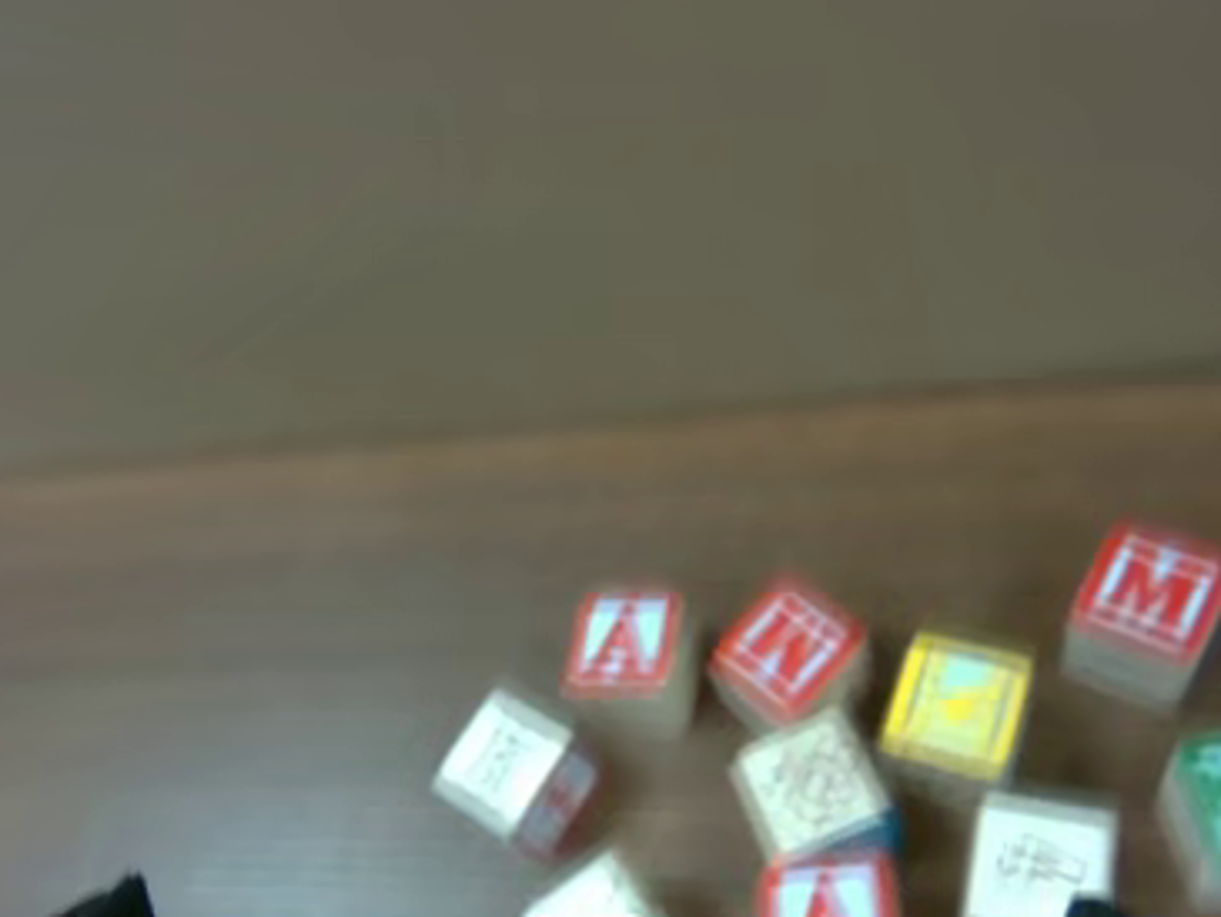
**the depth at the red-lettered cube at pixel (787, 667)?**
The red-lettered cube at pixel (787, 667) sits about 11.5 inches away.

**What width must the gripper clear to close on the red-lettered cube at pixel (787, 667)?**
Somewhere near 1.5 inches.

**Could you estimate how far the yellow cube at pixel (958, 707) is from the camera?**
Roughly 10.8 inches from the viewpoint.

**How wide is the yellow cube at pixel (958, 707) where the fingers would close on it?**
Looks like 1.2 inches.

**The yellow cube at pixel (958, 707) is how far from the red-lettered cube at pixel (787, 667)?**
approx 1.8 inches

